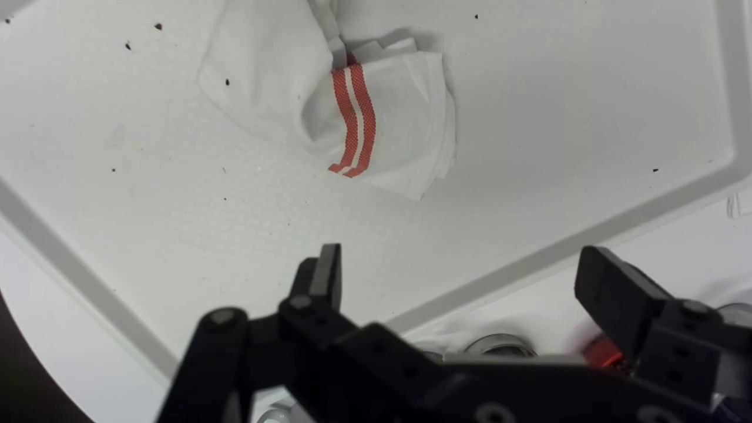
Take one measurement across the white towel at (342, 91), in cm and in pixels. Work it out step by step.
Actual size ≈ 22.5 cm
Opposite edges: (216, 30), (455, 146)
Size in the image = √((455 - 216)² + (146 - 30)²) = 266 px
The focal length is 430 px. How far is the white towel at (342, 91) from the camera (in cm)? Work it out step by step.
Distance from the camera = focal length · actual size / size in the image = 430 · 22.5 / 266 = 36.4 cm
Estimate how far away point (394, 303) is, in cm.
47.7
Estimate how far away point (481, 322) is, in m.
0.50
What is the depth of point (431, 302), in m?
0.48
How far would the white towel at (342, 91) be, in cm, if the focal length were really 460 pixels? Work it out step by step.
Distance from the camera = focal length · actual size / size in the image = 460 · 22.5 / 266 = 38.9 cm
